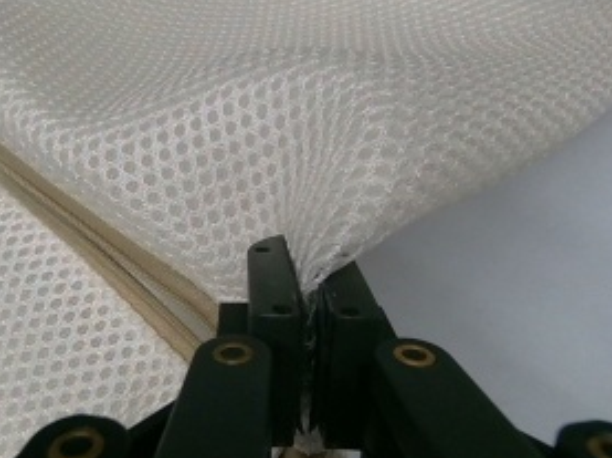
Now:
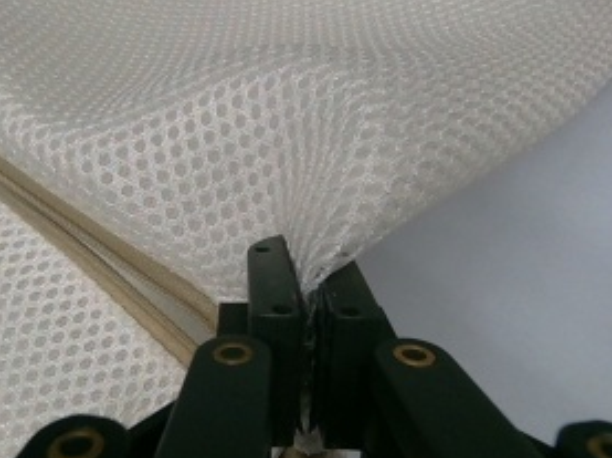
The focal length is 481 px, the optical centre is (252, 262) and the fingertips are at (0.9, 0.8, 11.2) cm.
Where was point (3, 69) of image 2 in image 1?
[18, 66]
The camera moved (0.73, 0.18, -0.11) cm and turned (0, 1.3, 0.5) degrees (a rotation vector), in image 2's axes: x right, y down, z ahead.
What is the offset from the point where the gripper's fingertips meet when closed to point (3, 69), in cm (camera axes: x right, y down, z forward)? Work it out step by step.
In image 1: (18, 66)
Lens distortion: small
Without the rotation = (18, 66) rotated by (0, -1.3, -0.5) degrees = (3, 66)
Disparity in y = 66 - 69 = -3 px, too small to triangulate
Depth: about 14.4 cm
Right of the camera = (x - centre x) * depth / focal length = (3 - 252) * 14.4 / 481 = -7.5 cm
Down from the camera = (y - centre y) * depth / focal length = (69 - 262) * 14.4 / 481 = -5.8 cm
From the fingertips = (right, down, depth) - fingertips = (-7.5, -5.8, 14.4) - (0.9, 0.8, 11.2) = (-8.4, -6.6, 3.2) cm
Would the fingertips close on that exact spot? no
